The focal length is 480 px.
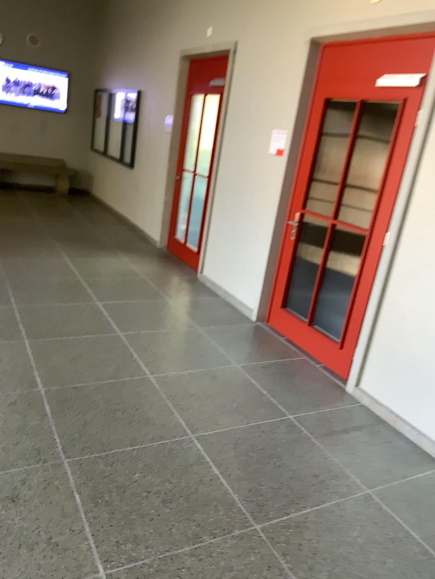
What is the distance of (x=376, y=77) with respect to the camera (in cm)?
331

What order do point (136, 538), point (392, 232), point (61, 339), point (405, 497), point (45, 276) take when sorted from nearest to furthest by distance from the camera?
1. point (136, 538)
2. point (405, 497)
3. point (392, 232)
4. point (61, 339)
5. point (45, 276)

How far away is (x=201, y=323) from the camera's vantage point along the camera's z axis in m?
4.15

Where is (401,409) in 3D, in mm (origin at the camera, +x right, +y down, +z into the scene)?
(1175, 806, 3070)

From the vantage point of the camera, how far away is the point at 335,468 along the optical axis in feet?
8.39

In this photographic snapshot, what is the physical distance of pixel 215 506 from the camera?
2.17 meters

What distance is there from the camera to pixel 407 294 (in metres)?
3.04

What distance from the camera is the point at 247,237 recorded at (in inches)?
184

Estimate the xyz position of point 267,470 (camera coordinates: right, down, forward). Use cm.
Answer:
(26, 96, 246)

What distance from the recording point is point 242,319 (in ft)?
14.5

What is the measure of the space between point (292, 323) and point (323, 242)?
0.80 meters

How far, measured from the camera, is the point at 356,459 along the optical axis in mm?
2658

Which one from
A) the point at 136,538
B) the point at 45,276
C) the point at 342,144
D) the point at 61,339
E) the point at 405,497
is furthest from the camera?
the point at 45,276

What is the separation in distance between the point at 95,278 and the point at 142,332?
49.3 inches

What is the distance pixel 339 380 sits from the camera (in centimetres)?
354

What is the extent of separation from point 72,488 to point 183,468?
0.53m

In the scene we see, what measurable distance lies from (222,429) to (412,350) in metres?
1.29

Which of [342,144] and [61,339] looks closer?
[61,339]

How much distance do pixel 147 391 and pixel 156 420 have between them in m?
0.31

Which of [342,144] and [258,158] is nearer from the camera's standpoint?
[342,144]

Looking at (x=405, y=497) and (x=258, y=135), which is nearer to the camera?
(x=405, y=497)

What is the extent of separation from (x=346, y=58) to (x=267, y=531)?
321 cm

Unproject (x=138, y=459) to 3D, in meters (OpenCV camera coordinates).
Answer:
(-0.39, 0.87, 2.38)
